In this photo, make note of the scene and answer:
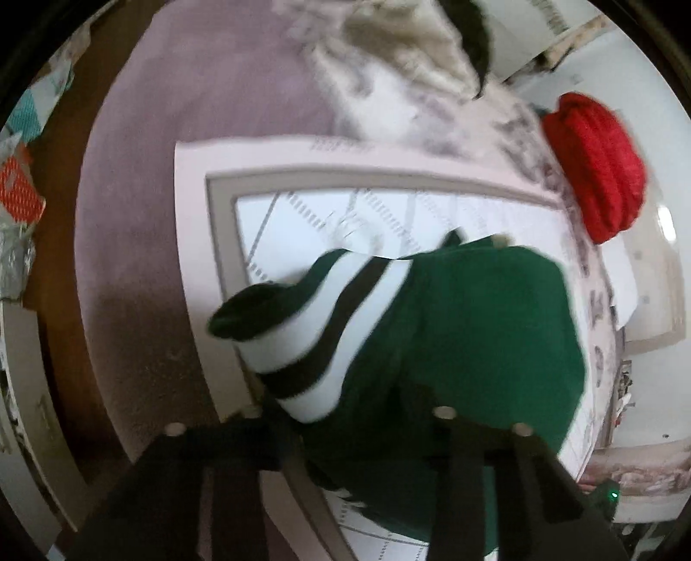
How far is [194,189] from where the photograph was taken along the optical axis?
0.531 feet

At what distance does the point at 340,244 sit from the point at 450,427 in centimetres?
16.0

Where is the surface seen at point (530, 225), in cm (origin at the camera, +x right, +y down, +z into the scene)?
(34.4, -12.6, 39.4)

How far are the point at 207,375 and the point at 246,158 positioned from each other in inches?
6.57

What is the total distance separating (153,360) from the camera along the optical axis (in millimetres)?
133

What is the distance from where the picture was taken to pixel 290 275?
0.185 metres

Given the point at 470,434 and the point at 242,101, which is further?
the point at 242,101

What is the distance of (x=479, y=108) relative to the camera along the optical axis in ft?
1.467

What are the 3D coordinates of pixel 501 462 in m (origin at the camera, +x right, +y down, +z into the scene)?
(0.052, 0.057, 0.064)

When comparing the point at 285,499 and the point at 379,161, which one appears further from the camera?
the point at 379,161

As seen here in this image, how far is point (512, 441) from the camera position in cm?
6.6

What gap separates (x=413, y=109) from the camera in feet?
0.982

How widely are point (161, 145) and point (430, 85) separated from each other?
1.401 ft

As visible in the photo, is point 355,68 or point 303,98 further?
point 355,68

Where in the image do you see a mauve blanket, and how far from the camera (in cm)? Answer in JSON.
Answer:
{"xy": [143, 181], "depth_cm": 14.4}

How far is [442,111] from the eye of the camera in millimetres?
339

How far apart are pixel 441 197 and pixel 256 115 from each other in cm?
21.6

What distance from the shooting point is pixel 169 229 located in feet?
0.500
